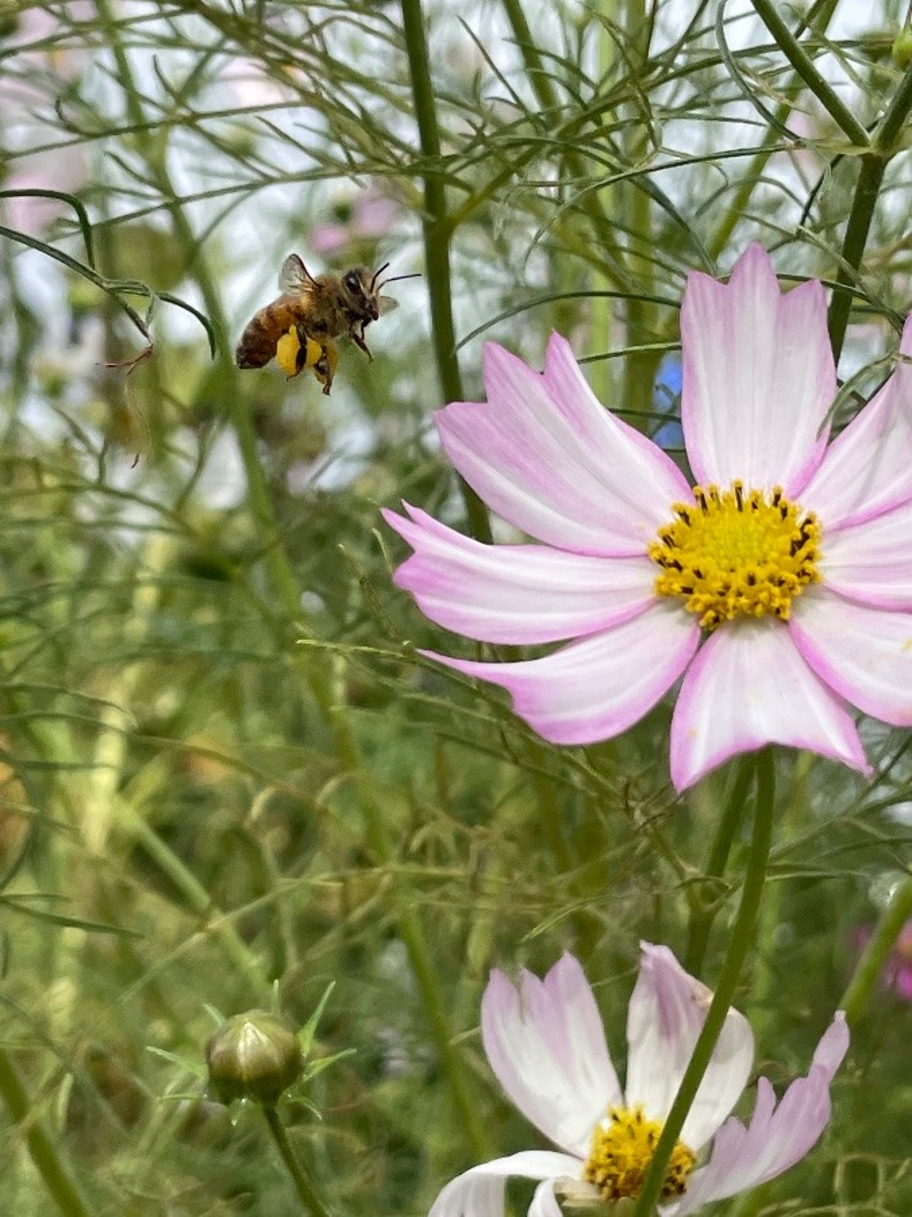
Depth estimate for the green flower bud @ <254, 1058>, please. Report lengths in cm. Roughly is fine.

17

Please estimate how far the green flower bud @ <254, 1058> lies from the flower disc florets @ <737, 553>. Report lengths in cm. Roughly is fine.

6

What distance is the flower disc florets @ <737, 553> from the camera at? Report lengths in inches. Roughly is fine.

7

